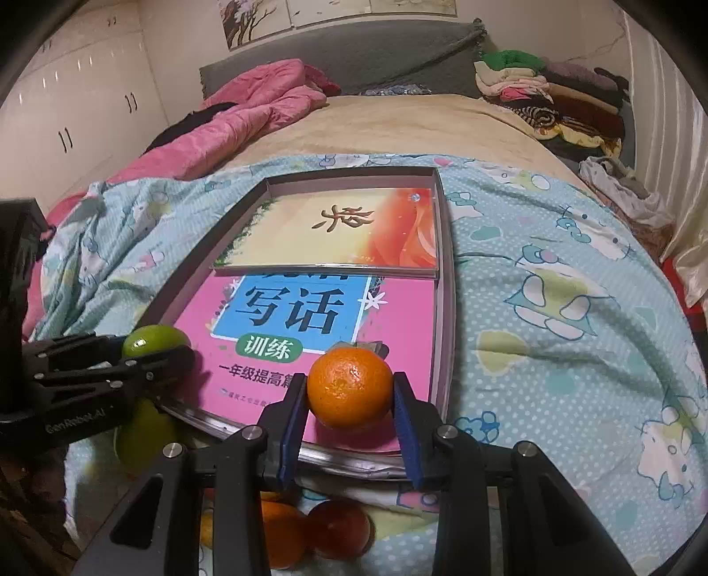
red fruit position in the image: (339, 530)
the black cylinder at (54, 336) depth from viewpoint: Not in the image
green fruit pixel: (144, 437)
the apple at (153, 340) camera depth: 14cm
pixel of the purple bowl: Not in frame
